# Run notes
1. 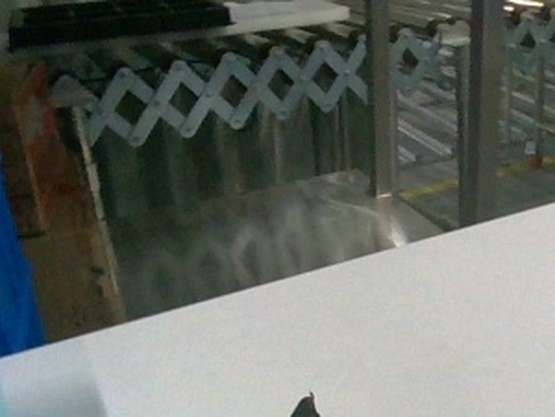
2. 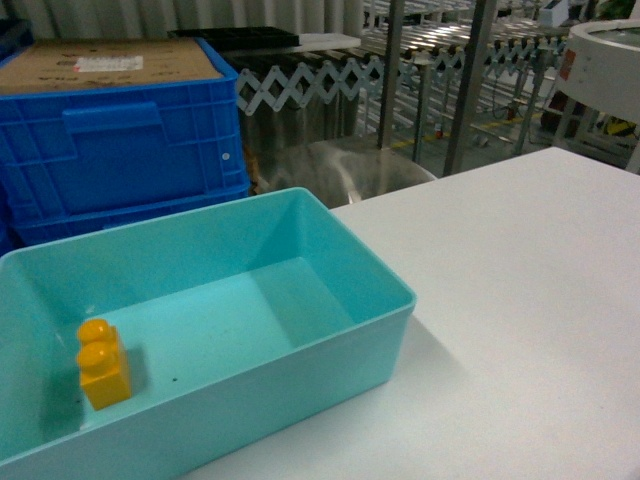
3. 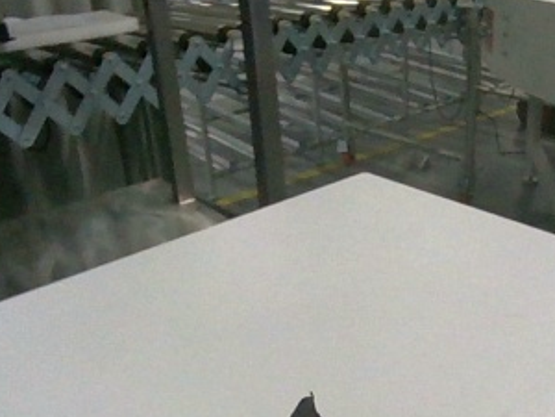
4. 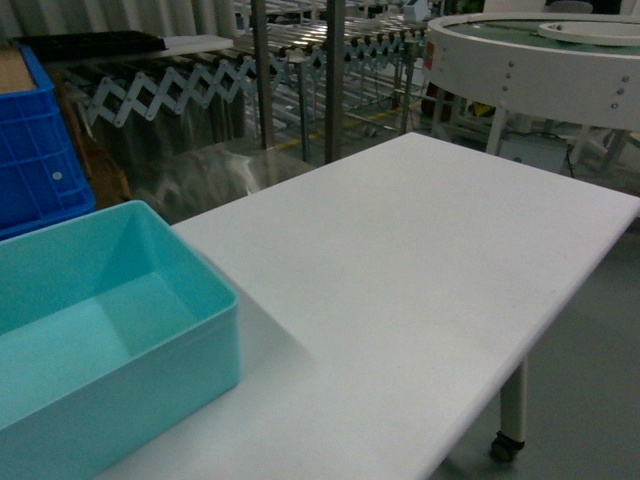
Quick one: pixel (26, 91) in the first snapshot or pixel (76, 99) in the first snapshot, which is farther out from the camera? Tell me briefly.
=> I'd go with pixel (76, 99) in the first snapshot.
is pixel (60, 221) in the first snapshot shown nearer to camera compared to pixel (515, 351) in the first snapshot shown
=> No
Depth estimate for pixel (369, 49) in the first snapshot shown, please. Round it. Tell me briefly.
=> Close to 151 centimeters.
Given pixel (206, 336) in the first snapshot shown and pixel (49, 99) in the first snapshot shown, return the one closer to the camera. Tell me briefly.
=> I'd say pixel (206, 336) in the first snapshot shown.
